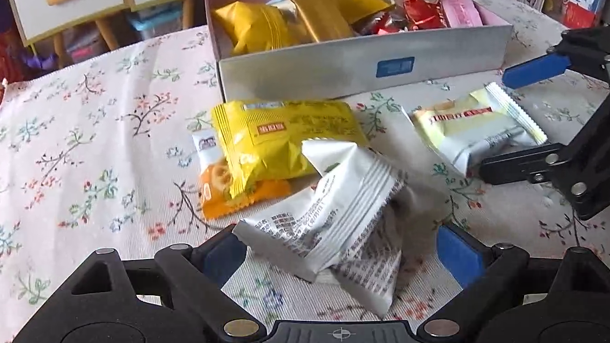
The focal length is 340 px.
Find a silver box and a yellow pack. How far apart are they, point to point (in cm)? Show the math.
Silver box: at (360, 67), depth ≈ 23.7 cm
Yellow pack: at (277, 141), depth ≈ 17.1 cm
Offset across the image ≈ 6.9 cm
Depth offset = 23.7 − 17.1 = 6.6 cm
Distance = √(offset across the image² + depth offset²) = √(6.9² + 6.6²) = 9.5 cm
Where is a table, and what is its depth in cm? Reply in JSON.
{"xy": [90, 149], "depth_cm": 20.5}
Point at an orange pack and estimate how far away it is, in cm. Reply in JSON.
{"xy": [218, 198], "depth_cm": 17.3}
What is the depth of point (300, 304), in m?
0.140
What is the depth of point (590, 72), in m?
0.194
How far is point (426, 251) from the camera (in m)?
0.161
